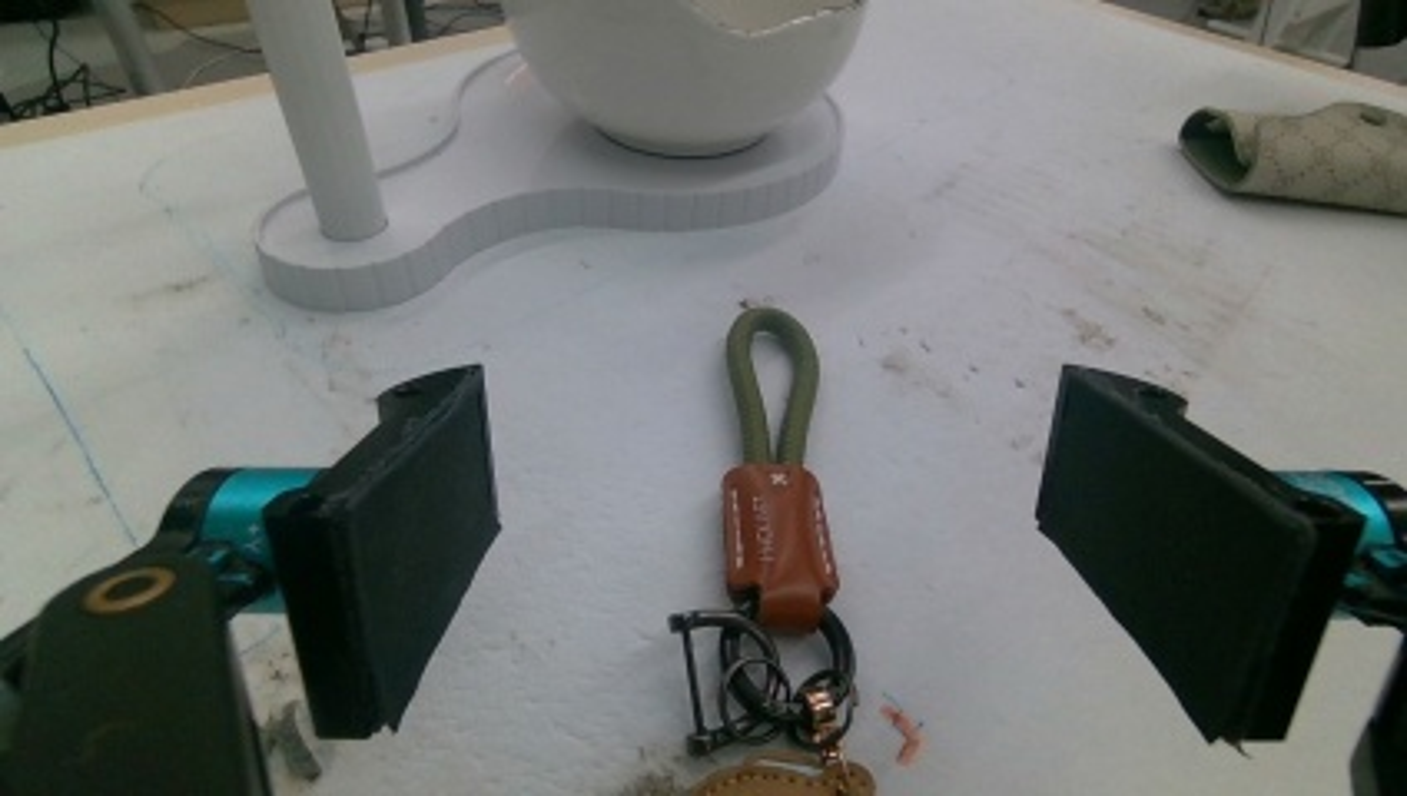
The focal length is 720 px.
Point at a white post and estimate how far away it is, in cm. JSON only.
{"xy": [340, 187], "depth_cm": 21.7}
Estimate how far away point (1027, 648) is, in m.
0.158
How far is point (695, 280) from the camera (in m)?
0.248
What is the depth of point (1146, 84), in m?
0.440
